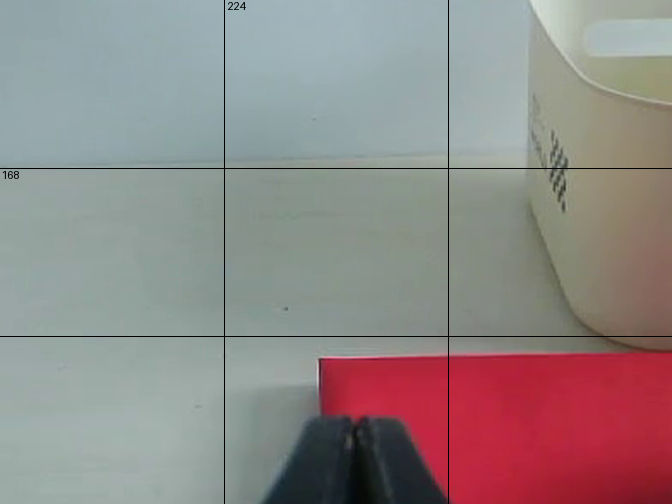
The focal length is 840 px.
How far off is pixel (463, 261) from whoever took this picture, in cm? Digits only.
55.6
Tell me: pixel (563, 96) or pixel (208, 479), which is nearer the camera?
pixel (208, 479)
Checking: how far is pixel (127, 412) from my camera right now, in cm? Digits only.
43.2
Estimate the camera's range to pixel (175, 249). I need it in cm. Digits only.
58.6
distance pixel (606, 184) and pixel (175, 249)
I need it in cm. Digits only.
29.5
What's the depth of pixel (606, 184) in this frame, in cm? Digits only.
43.4
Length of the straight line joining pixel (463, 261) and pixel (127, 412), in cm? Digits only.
23.9
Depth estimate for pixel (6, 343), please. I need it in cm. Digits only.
49.2
